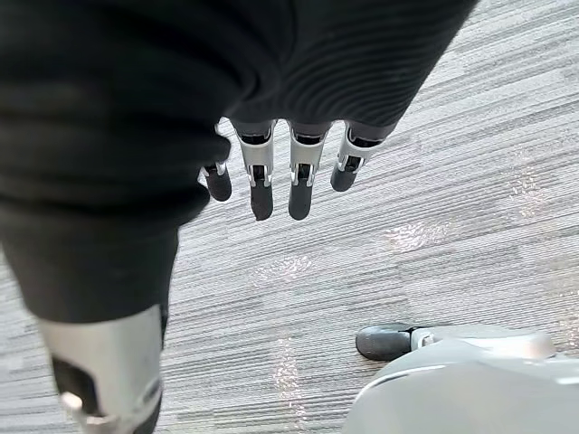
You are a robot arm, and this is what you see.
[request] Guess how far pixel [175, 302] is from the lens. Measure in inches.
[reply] Around 27.8 in
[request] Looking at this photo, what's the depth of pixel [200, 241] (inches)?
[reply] Around 28.5 in
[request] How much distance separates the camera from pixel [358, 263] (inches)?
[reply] Around 22.5 in
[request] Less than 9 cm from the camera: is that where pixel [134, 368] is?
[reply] Yes
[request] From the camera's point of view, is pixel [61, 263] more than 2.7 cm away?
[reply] Yes
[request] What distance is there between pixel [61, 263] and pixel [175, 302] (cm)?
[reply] Around 72.7 cm
